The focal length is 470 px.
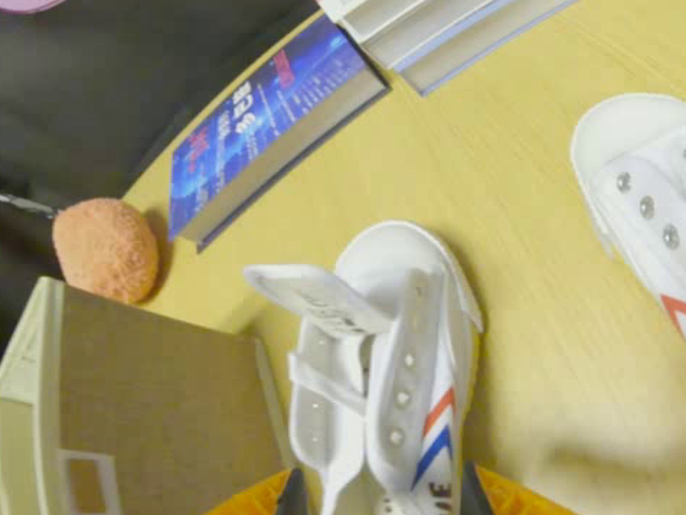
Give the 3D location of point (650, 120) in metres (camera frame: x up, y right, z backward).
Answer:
(0.074, 0.135, -0.171)

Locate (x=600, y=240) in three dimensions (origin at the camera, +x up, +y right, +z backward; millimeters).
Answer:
(13, 133, -221)

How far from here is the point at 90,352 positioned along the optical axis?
224mm

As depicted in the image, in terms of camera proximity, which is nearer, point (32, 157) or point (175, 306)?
point (175, 306)

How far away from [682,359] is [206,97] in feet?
2.521

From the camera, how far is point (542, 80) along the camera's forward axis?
28.2cm

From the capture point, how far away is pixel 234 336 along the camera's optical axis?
0.335 meters

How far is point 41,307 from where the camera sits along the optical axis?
0.223 m

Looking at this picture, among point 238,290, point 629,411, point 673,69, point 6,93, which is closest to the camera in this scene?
point 629,411

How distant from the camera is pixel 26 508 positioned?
25.3cm

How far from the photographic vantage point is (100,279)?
0.465 m

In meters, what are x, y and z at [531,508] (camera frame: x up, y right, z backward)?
(-0.077, 0.050, -0.103)

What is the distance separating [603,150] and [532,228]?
0.247 feet

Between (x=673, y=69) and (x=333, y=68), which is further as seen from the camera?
(x=333, y=68)

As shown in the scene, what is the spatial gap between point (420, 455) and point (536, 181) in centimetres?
18.9

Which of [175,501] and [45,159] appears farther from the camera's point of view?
[45,159]

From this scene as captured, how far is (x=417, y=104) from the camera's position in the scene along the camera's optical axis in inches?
13.68

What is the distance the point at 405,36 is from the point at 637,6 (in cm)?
17.9

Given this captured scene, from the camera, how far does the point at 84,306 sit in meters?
0.241

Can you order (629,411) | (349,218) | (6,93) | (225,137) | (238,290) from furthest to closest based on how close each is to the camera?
1. (6,93)
2. (225,137)
3. (238,290)
4. (349,218)
5. (629,411)

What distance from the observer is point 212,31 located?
635mm

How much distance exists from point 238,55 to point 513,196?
1.958 feet

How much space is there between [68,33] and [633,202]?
76.2cm
